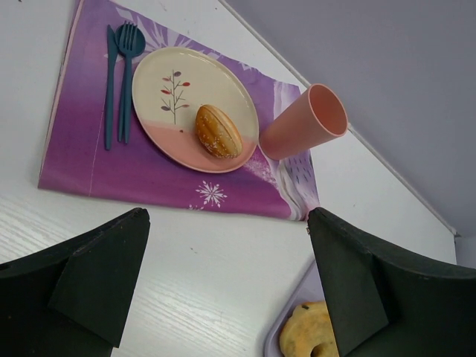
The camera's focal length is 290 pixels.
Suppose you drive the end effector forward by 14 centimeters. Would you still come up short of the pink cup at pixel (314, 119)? Yep.
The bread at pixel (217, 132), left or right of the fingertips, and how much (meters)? 0.023 meters left.
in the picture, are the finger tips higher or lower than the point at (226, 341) Higher.
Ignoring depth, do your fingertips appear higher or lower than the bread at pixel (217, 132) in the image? Lower.
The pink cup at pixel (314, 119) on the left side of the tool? Nope.
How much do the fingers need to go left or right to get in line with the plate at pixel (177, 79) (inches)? 3.4 inches left.
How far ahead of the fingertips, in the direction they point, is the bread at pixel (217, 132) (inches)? Approximately 8.4 inches.
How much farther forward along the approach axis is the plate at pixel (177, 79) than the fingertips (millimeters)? Approximately 307 millimeters.
